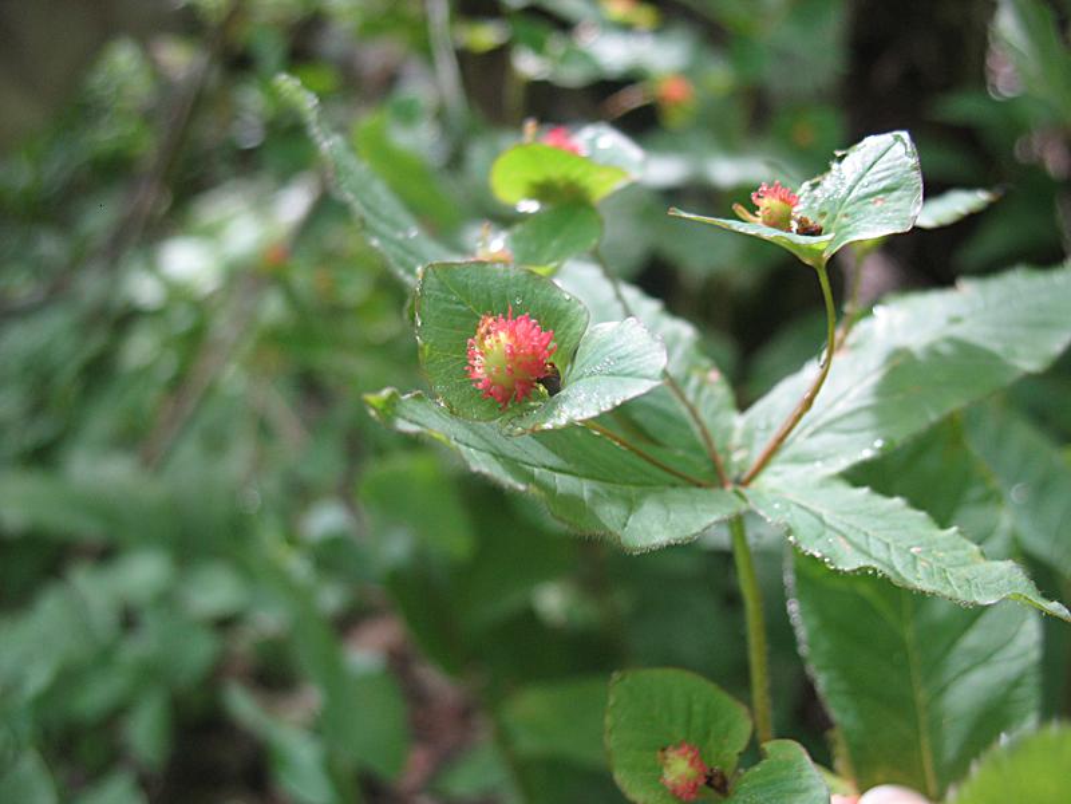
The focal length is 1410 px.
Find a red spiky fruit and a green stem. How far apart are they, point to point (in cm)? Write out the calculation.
Red spiky fruit: at (509, 357), depth ~ 11.9 cm
Green stem: at (753, 633), depth ~ 13.2 cm
Offset in the image plane ~ 3.4 cm
Depth offset = 13.2 - 11.9 = 1.3 cm
Distance = sqrt(offset in the image plane**2 + depth offset**2) = sqrt(3.4**2 + 1.3**2) = 3.6 cm
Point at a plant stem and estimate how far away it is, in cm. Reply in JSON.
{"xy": [672, 383], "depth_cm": 13.2}
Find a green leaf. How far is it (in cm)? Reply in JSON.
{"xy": [577, 475], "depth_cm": 12.1}
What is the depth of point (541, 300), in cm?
12.3
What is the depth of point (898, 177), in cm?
11.6
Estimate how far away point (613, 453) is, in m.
0.13
